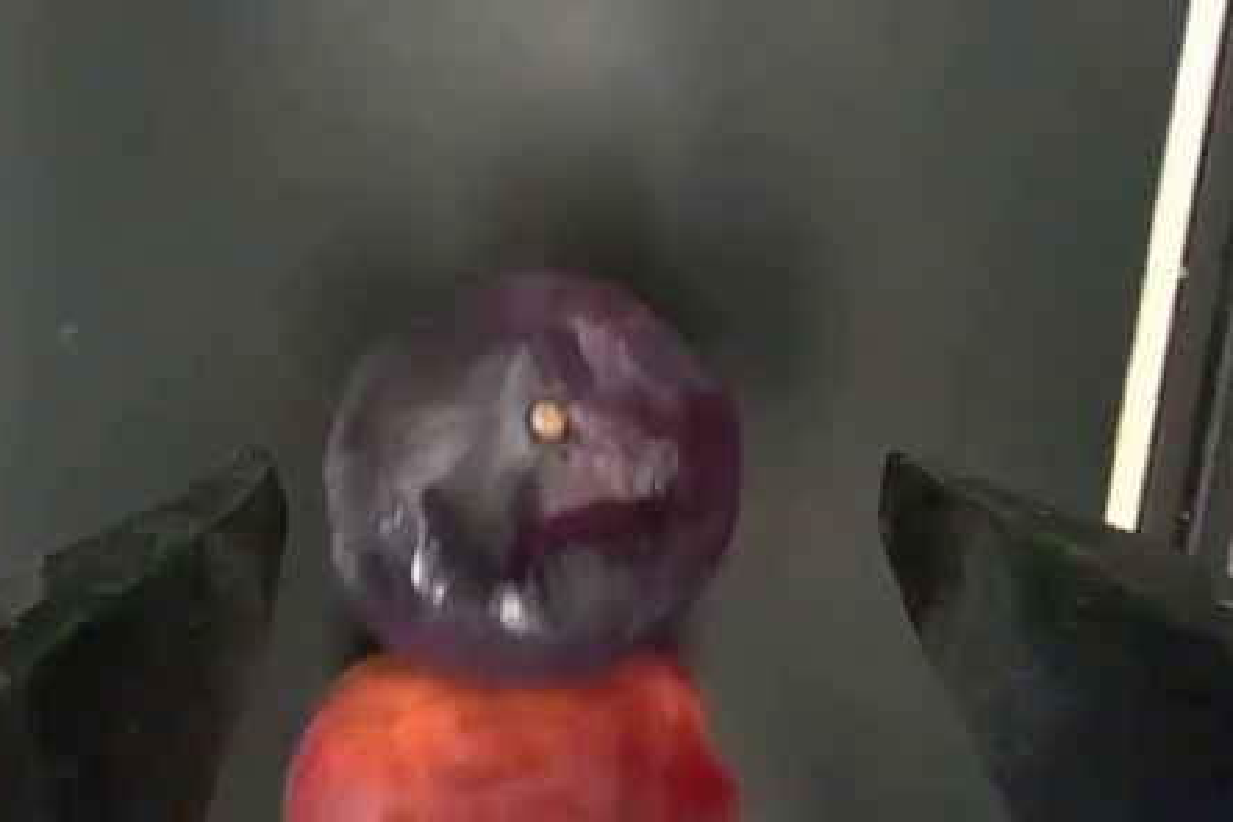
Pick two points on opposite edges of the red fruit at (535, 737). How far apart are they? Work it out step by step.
Actual size ~ 6.7 cm
Edge pixels: (304, 737), (706, 737)
Size in the image = 706 - 304 = 402 px
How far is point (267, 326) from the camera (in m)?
0.182
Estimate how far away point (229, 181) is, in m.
0.178
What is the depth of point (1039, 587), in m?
0.079
